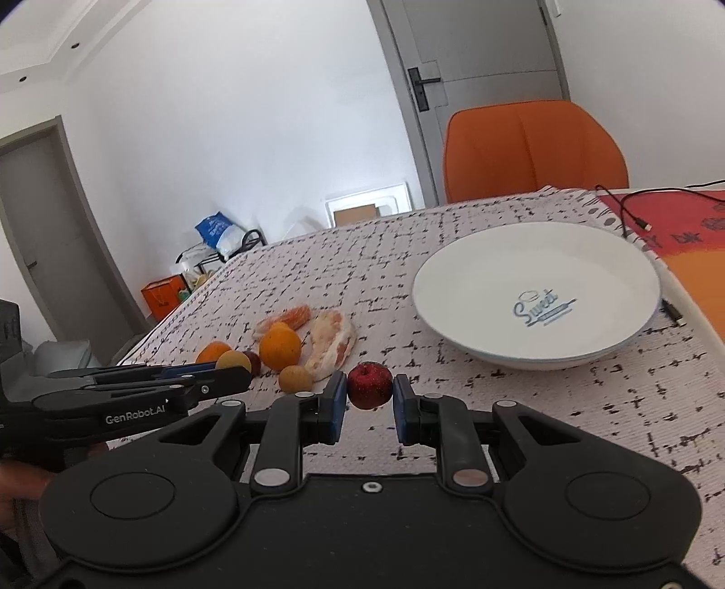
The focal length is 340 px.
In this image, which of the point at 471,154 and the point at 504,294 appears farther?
the point at 471,154

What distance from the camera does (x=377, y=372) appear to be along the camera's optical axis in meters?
0.136

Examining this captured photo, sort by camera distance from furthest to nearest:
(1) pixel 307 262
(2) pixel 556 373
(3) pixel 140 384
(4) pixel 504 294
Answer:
1. (1) pixel 307 262
2. (4) pixel 504 294
3. (2) pixel 556 373
4. (3) pixel 140 384

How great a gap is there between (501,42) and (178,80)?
1861 mm

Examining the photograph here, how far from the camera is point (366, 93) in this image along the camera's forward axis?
1486mm

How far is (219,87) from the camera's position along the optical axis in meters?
1.534

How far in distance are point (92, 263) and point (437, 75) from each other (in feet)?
8.902

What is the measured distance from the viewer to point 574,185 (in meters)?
0.685

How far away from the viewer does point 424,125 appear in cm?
152.9

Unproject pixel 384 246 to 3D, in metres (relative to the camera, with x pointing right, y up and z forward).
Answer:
(0.017, 0.072, 0.461)

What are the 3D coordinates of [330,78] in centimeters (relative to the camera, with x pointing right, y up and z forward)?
(-21.7, 113.5, 146.7)

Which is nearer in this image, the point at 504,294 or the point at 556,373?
the point at 556,373

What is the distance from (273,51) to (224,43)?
1.115 ft

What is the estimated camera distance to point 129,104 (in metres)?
1.595

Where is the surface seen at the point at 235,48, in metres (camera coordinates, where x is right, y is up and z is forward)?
(-0.770, 1.410, 1.400)

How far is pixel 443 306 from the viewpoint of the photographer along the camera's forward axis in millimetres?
269

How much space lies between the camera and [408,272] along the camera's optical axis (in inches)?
14.73

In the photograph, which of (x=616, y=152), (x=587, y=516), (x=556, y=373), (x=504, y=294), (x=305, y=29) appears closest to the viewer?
(x=587, y=516)

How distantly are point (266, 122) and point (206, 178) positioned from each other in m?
0.554

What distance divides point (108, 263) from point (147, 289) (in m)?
0.438

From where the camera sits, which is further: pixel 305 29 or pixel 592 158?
pixel 305 29

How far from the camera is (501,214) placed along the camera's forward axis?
17.41 inches

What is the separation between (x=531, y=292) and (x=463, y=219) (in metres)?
0.212
